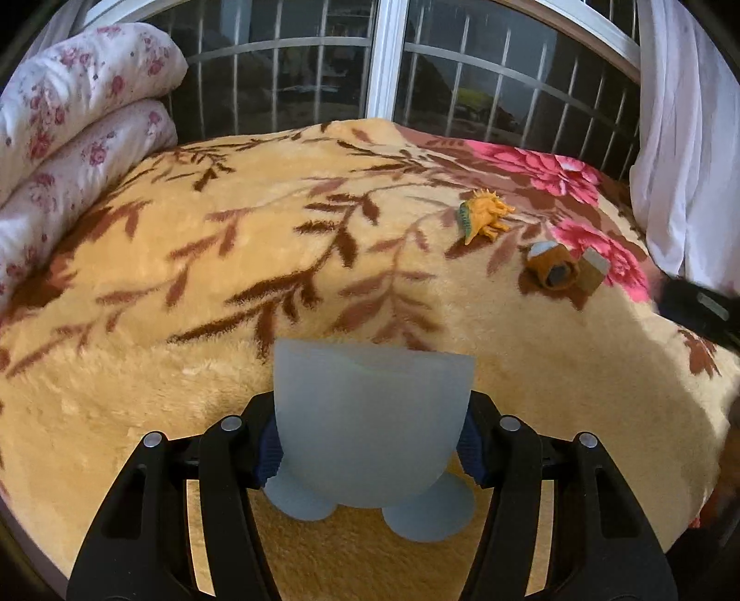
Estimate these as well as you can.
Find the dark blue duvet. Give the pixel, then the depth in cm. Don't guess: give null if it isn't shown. null
How far into the scene is pixel (x=413, y=397), counting from the camera in cm? Number only. 6.5
